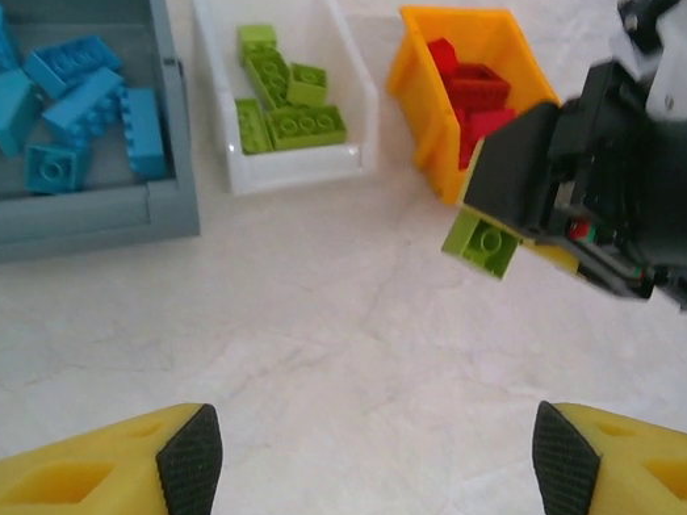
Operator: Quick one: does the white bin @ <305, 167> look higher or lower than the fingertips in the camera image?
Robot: Higher.
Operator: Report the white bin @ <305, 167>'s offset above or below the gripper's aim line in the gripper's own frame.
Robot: Down by 5.5 centimetres.
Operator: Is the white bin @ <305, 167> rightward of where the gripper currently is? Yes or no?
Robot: No
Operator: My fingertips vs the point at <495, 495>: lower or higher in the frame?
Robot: Higher.
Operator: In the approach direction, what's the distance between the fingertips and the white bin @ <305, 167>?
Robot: Roughly 31.7 centimetres.
